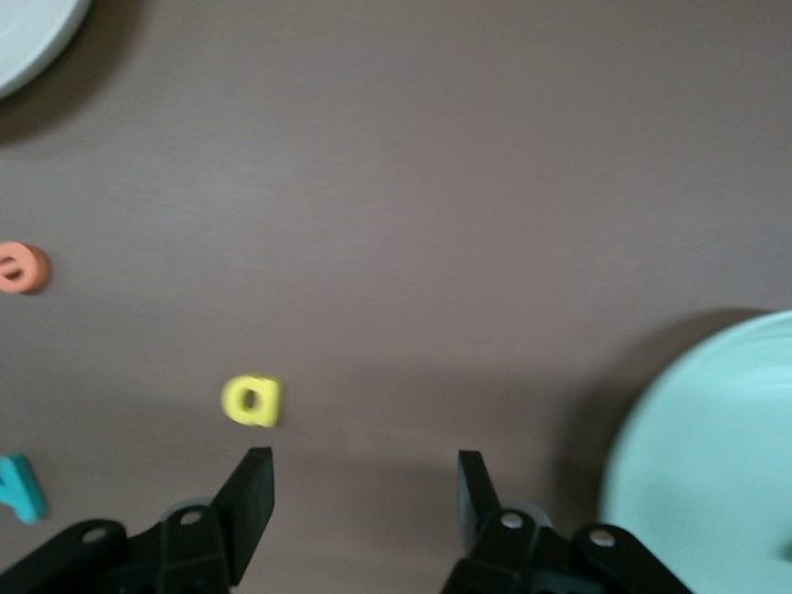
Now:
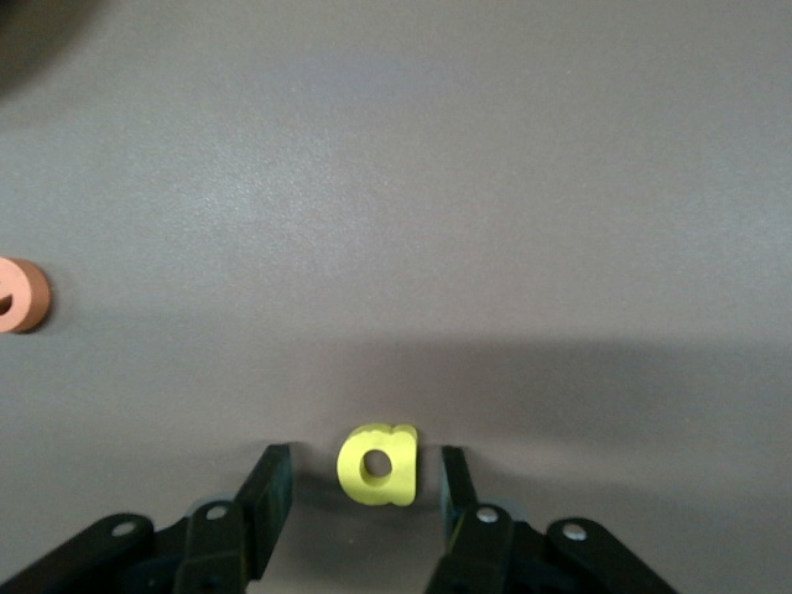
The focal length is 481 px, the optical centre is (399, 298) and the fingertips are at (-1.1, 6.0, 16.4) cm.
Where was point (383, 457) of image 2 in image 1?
[255, 395]
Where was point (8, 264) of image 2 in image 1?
[21, 247]
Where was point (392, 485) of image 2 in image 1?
[261, 414]
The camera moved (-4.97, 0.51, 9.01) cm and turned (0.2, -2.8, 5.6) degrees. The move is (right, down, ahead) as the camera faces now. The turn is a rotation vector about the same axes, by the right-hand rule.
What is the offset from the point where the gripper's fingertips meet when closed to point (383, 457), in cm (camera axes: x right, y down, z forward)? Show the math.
In image 1: (255, 395)
Lens distortion: small
With the camera's turn undone = (255, 395) rotated by (-0.2, 2.8, -5.6) degrees = (290, 408)
Parallax in x = 290 - 383 = -93 px
Pixels from centre = 290 - 399 = -109 px
Depth = (focal length × move right - pixels from centre × move ahead) / parallax = (481 × (-4.97) - (-109) × 9.01) / (-93) = (-2390.57 - (-982.09)) / (-93) = -1408.48 / (-93) = 15.1 cm
Right of the camera = (x - centre x) × depth / focal length = (383 - 399) × 15.1 / 481 = -0.5 cm
Down from the camera = (y - centre y) × depth / focal length = (457 - 298) × 15.1 / 481 = 5.0 cm
From the fingertips = (right, down, depth) - fingertips = (-0.5, 5.0, 15.1) - (-1.1, 6.0, 16.4) = (0.6, -1.0, -1.3) cm
Would the fingertips close on that exact spot? maybe
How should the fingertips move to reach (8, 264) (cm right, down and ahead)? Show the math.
In image 1: (21, 247)
Lens distortion: small
With the camera's turn undone = (21, 247) rotated by (-0.2, 2.8, -5.6) degrees = (55, 285)
Parallax in x = 55 - 8 = 47 px
Pixels from centre = 55 - 399 = -344 px
Depth = (focal length × move right - pixels from centre × move ahead) / parallax = (481 × (-4.97) - (-344) × 9.01) / 47 = (-2390.57 - (-3099.44)) / 47 = 708.87 / 47 = 15.1 cm
Right of the camera ≈ -12.5 cm
Down from the camera ≈ -1.1 cm
From the fingertips = (right, down, depth) - fingertips = (-12.5, -1.1, 15.1) - (-1.1, 6.0, 16.4) = (-11.4, -7.1, -1.3) cm
Would the fingertips close on that exact spot? no
